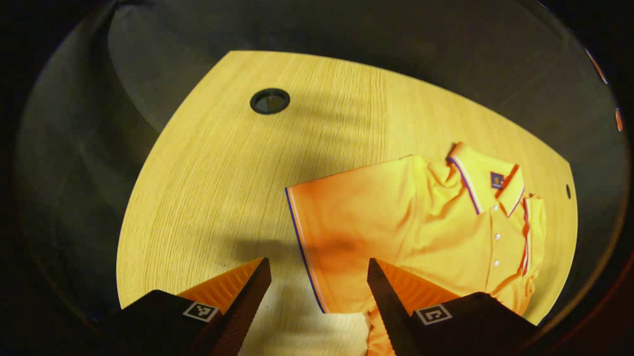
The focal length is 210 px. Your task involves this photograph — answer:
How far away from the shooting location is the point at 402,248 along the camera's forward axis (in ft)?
0.648

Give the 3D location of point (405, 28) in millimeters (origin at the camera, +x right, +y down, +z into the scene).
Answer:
(149, -285, 230)

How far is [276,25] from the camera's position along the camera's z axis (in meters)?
0.289

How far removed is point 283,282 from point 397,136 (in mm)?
248

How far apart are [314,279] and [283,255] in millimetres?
43

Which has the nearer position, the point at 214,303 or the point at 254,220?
the point at 214,303

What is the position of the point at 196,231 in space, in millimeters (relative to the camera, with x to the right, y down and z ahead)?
(-136, 69, 195)

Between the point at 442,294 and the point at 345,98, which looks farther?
the point at 345,98

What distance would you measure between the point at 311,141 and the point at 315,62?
8.00 inches

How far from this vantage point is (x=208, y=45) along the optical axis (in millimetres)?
319

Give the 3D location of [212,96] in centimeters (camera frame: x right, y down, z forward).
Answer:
(-17.0, -14.8, 27.6)

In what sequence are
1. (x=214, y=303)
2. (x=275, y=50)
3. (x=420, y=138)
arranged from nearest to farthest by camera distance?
(x=214, y=303), (x=420, y=138), (x=275, y=50)

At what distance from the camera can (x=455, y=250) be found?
0.192 metres

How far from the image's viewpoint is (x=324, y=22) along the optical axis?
26.7 cm

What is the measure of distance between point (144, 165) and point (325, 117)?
279 millimetres

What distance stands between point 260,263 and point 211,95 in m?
0.295

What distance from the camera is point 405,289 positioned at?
94 millimetres

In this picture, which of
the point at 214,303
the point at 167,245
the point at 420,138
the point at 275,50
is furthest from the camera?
the point at 275,50

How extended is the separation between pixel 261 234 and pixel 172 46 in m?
0.508

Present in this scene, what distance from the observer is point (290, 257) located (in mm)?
192

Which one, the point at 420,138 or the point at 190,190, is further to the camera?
the point at 420,138

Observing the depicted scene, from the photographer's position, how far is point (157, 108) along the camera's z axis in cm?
43.5

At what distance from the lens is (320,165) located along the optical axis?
0.772ft
